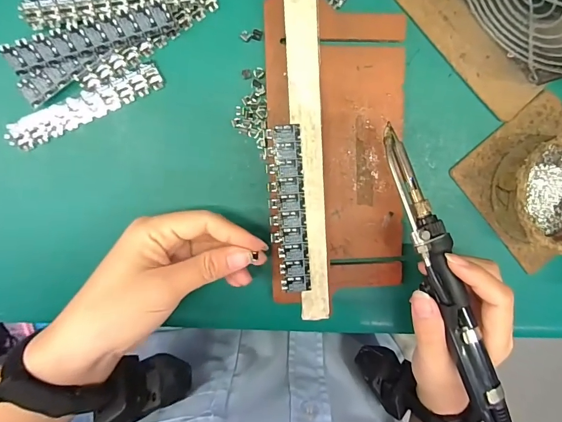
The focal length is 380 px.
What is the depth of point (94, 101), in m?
0.258
